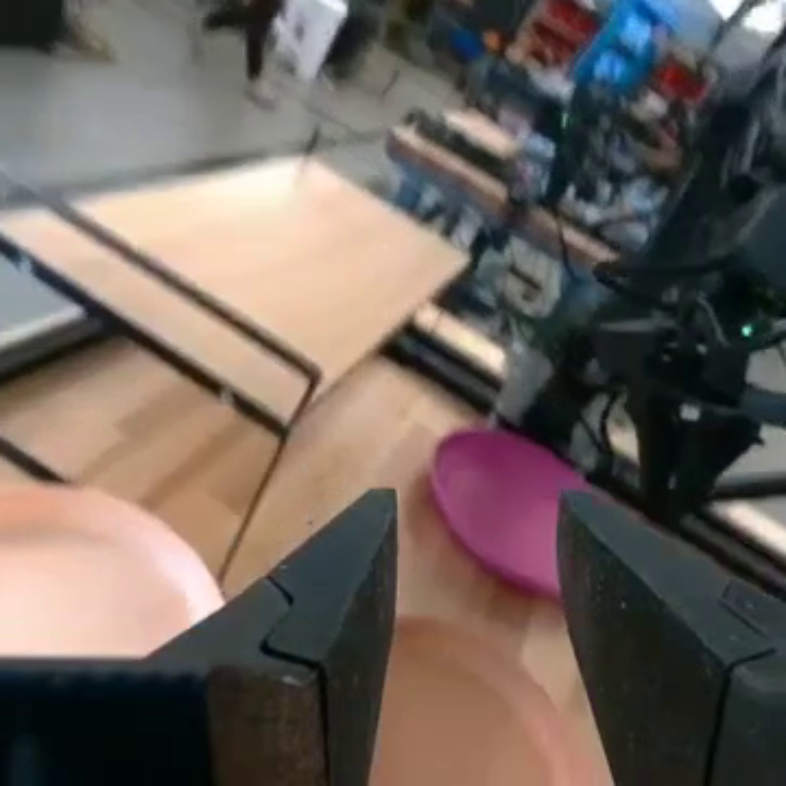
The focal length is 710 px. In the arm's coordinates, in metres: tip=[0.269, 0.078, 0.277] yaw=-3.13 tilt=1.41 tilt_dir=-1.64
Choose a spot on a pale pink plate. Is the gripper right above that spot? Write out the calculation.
Pale pink plate: pixel (20, 568)
Where the gripper would land: below the image
Gap right in the image ≈ -0.120 m
Gap up in the image ≈ 0.203 m
Image right, in the arm's axes = (cos(yaw), sin(yaw)) = (cos(-3.13), sin(-3.13)) = (-1.000, -0.012)
Image up, in the arm's axes = (-sin(yaw), cos(yaw)) = (0.012, -1.000)
Move = gap right × image right + gap up × image up = -0.120 × (-1.000, -0.012) + 0.203 × (0.012, -1.000) = (0.122, -0.202) m
New position = tip + move = (0.269, 0.078) + (0.122, -0.202) = (0.391, -0.124) m
Length of the move = √(0.122² + (-0.202)²) = 0.236 m
Lined up (within 0.02 m)? 0.236 ≥ 0.02, so no
